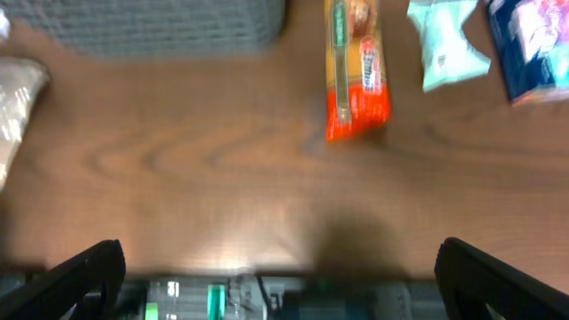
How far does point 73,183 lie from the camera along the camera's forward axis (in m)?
0.442

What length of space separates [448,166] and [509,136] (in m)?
0.090

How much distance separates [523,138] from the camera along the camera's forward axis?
37.5 centimetres

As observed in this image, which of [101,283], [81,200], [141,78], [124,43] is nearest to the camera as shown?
[101,283]

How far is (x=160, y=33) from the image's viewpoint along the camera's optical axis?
37.2cm

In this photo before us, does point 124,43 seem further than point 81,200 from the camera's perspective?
No

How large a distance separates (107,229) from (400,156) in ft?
1.414

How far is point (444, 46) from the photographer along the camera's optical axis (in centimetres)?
37.5

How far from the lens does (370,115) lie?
36.8 centimetres

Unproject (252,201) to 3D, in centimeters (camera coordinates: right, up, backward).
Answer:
(-4.1, -5.9, -40.2)

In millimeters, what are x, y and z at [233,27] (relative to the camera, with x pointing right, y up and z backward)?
(-61, 165, -360)

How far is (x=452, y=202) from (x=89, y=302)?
398 mm

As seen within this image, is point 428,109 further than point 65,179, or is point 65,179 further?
point 65,179

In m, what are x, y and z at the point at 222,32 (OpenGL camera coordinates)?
(-0.077, 0.164, -0.373)

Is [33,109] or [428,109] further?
[33,109]

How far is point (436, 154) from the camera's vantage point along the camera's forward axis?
0.385 meters

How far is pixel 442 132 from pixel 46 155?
1.971ft

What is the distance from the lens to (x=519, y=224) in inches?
13.95

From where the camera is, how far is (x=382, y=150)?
395mm

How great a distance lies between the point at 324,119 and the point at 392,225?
169 mm

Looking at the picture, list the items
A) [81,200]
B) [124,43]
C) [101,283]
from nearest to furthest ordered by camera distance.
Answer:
[101,283], [124,43], [81,200]

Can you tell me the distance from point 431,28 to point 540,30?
0.118 m

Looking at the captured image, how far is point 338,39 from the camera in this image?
403 mm
